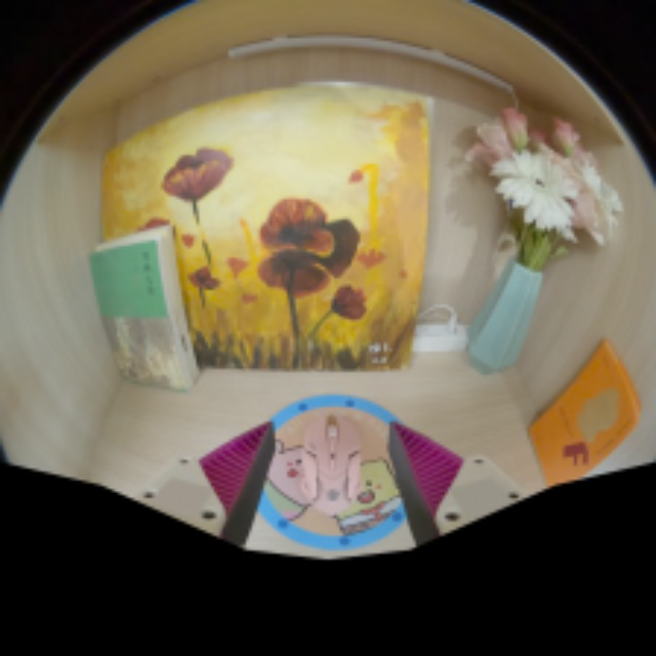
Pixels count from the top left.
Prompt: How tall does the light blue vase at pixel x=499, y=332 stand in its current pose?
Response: 0.190 metres

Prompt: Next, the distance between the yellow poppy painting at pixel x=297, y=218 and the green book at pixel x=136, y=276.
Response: 0.230 metres

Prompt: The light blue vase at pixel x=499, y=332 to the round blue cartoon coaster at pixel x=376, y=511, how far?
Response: 0.294 metres

